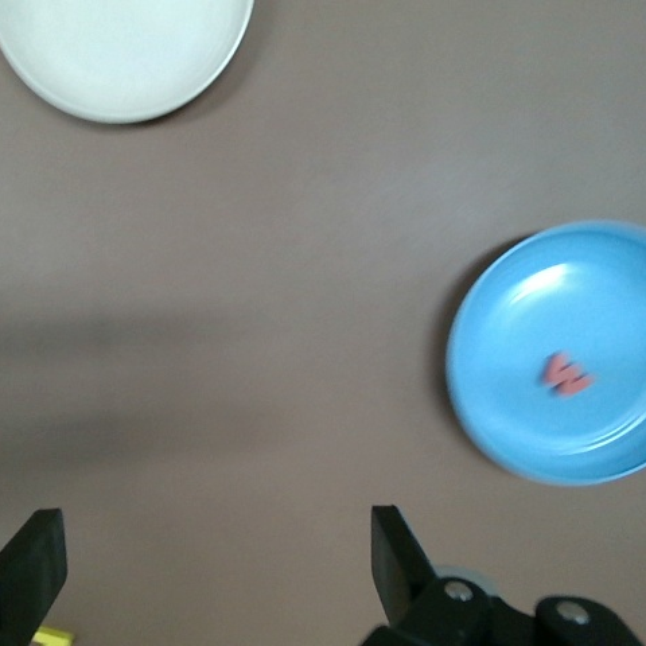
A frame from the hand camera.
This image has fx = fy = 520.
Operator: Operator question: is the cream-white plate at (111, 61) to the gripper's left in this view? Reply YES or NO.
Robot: YES
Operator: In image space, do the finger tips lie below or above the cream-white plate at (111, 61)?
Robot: below
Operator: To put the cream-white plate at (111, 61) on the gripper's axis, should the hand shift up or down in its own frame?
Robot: up
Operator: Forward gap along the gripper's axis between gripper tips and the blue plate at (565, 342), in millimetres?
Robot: 241 mm
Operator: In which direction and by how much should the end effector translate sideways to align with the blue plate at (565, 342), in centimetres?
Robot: right by 25.7 cm
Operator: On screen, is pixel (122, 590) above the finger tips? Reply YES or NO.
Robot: NO
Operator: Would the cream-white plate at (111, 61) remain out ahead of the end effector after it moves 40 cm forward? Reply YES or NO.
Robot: NO
